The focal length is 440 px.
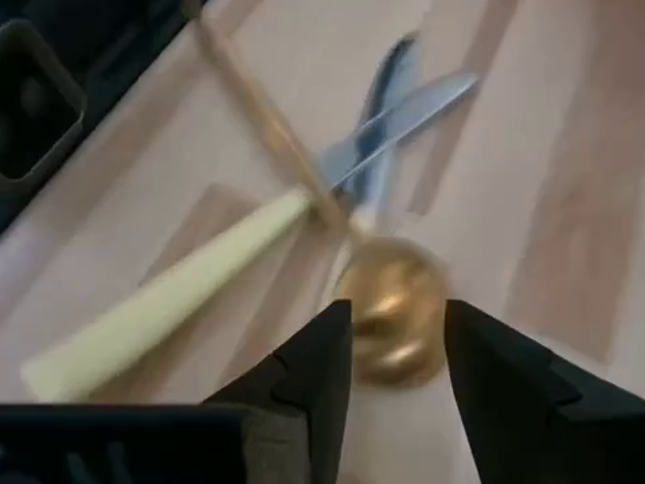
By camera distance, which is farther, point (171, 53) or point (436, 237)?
point (171, 53)

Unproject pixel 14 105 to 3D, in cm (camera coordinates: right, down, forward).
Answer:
(-10.5, -4.7, 15.8)

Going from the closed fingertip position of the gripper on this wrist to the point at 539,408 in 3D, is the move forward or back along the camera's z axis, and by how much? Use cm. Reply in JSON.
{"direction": "back", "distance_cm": 4.9}

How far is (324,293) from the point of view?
0.549 feet

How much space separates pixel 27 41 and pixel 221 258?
9.8 cm

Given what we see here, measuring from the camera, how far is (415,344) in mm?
149

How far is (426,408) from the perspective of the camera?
15.2 cm

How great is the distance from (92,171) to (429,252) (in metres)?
0.140

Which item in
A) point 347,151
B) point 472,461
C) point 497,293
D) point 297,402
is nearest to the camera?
point 297,402

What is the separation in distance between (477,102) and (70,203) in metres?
0.184

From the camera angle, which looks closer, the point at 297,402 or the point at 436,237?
the point at 297,402

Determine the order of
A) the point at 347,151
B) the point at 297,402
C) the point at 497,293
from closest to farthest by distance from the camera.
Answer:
the point at 297,402 → the point at 497,293 → the point at 347,151

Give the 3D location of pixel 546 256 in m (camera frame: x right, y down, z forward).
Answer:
(0.095, 0.006, 0.177)

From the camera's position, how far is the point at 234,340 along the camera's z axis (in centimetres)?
15.9

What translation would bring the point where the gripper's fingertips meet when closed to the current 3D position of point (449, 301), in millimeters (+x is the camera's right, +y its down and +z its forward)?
(11, -4, -4)

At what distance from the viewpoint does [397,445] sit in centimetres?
14.7

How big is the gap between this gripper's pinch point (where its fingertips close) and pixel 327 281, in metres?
0.064

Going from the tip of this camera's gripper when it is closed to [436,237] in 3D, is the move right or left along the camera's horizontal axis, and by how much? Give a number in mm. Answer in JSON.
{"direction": "right", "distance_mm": 27}

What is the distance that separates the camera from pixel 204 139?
7.56 inches

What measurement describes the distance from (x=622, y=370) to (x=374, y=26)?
0.644 ft

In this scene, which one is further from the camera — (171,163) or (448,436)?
(171,163)

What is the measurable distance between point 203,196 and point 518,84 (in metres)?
0.164

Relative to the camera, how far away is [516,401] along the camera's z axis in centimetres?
6.6

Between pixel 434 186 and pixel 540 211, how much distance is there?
4.9 centimetres

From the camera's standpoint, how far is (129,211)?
0.177 meters

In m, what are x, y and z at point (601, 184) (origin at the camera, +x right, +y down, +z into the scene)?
(0.130, -0.027, 0.193)

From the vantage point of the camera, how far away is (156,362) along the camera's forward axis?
15.6cm
